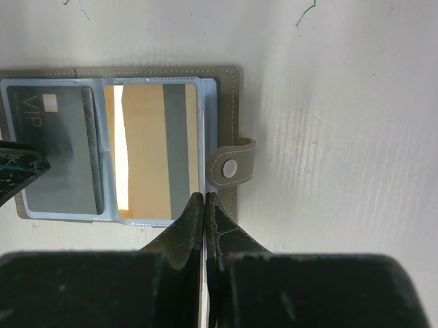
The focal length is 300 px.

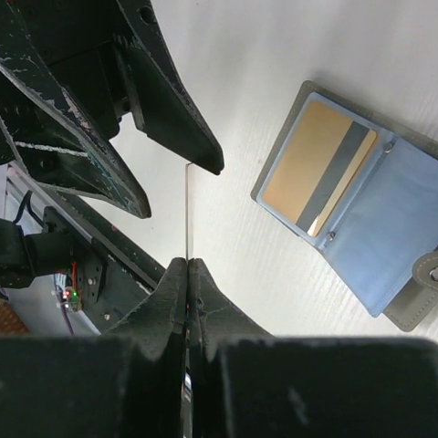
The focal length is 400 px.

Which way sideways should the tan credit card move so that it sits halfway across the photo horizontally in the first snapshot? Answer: Right
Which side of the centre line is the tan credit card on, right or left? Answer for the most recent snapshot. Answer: Right
